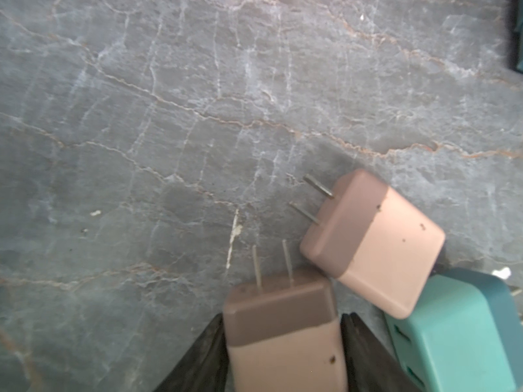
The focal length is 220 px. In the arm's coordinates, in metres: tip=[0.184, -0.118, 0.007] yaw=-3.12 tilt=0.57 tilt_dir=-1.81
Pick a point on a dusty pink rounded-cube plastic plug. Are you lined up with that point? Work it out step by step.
Dusty pink rounded-cube plastic plug: pixel (278, 342)
Spot straight below the gripper: (284, 322)
Offset right in the image ≈ -0.006 m
Offset up in the image ≈ 0.002 m
Image right, in the arm's axes = (cos(yaw), sin(yaw)) = (cos(-3.12), sin(-3.12)) = (-1.000, -0.022)
Image up, in the arm's axes = (-sin(yaw), cos(yaw)) = (0.022, -1.000)
Move = offset right * image right + offset up * image up = -0.006 * (-1.000, -0.022) + 0.002 * (0.022, -1.000) = (0.006, -0.002) m
Target = tip + move = (0.184, -0.118) + (0.006, -0.002) = (0.190, -0.120) m
Distance to move = sqrt(0.006^2 + (-0.002)^2) = 0.006 m
Lined up (within 0.02 m)? 0.006 < 0.02, so yes
